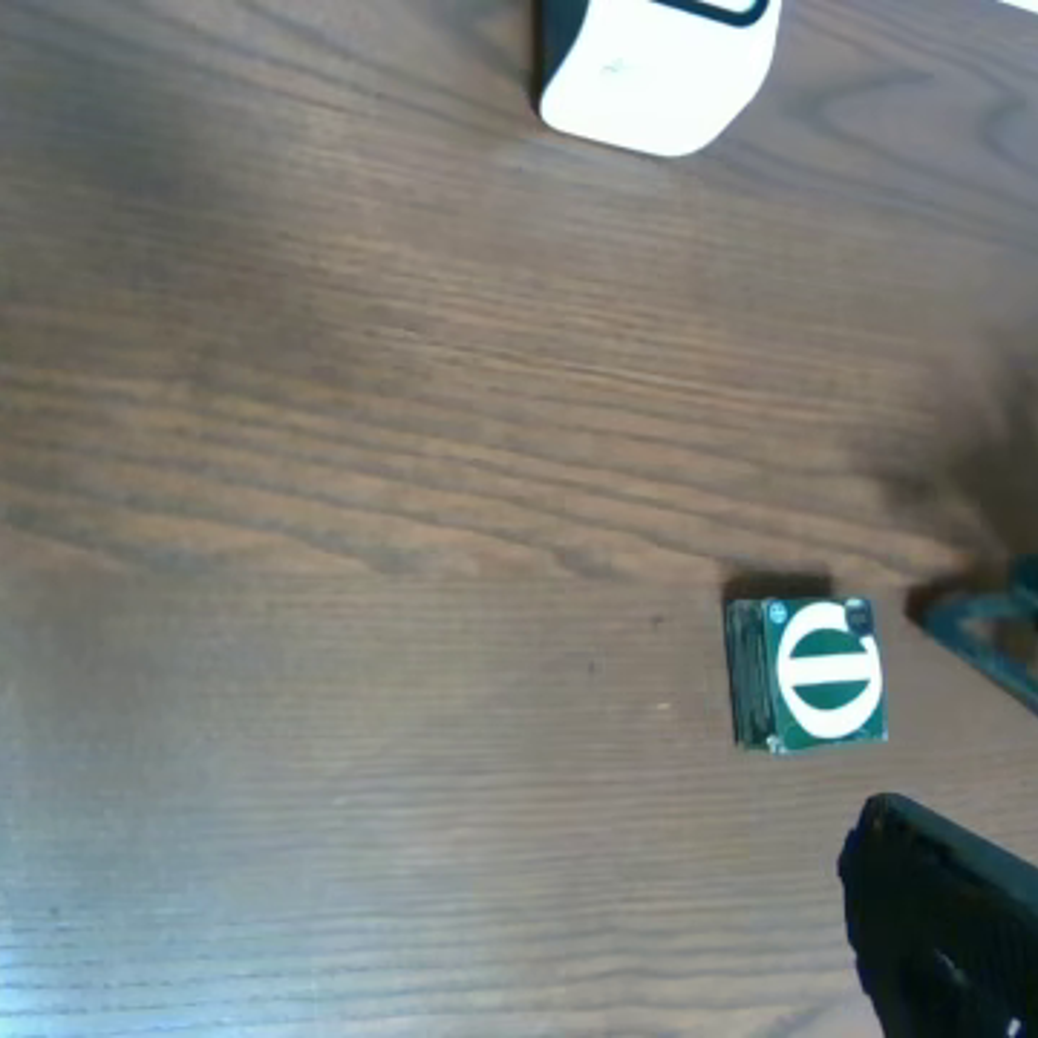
A grasp on the small green box requires a jaw opening of about 2.4 inches.
In camera coordinates, the small green box has a depth of 15.2 inches.
